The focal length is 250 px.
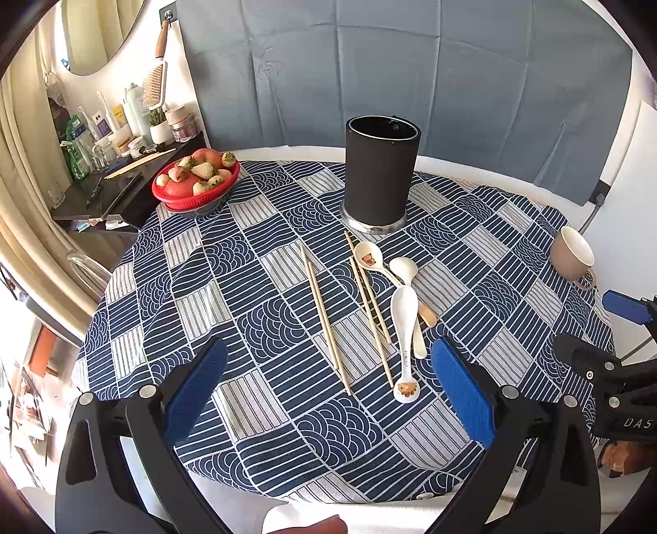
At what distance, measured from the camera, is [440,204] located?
17.71 inches

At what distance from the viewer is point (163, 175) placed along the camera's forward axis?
0.384 meters

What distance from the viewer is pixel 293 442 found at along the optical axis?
221 millimetres

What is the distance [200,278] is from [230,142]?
44.5 centimetres

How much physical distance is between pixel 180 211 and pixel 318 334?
12.77 inches

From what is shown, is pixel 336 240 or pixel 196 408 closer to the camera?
pixel 196 408

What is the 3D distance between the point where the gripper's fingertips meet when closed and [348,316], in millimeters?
189

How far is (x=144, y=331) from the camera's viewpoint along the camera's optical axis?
29.8cm

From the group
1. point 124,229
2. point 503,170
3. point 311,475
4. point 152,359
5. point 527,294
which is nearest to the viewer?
point 311,475

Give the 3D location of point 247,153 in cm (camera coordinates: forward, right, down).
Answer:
(61.6, -21.8, -31.0)

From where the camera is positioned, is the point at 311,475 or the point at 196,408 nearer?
the point at 196,408

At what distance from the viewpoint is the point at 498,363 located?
260 mm

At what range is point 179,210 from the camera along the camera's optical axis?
39.3 cm

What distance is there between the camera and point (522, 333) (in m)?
0.280

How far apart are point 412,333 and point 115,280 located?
506mm

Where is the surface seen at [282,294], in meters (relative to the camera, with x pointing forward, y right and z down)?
(0.338, -0.061, 0.036)

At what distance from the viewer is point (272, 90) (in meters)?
0.474

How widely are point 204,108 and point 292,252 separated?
505mm

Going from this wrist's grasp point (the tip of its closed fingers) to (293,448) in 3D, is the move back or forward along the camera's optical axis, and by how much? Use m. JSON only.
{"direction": "forward", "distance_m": 0.084}

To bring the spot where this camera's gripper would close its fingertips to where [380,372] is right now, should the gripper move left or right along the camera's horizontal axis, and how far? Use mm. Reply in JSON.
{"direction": "right", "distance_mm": 60}

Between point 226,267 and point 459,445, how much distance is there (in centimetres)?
40.2

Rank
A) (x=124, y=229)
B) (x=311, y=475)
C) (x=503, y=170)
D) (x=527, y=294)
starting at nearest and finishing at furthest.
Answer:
(x=311, y=475), (x=527, y=294), (x=124, y=229), (x=503, y=170)

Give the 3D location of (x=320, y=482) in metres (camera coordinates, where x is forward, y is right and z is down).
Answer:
(0.181, -0.007, 0.210)

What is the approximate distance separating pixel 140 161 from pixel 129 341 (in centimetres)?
50.9

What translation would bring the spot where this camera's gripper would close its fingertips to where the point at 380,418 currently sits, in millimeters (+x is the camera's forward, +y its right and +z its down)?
(106, 57, 130)

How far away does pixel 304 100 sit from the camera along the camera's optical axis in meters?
0.485

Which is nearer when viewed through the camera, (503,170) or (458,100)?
(458,100)
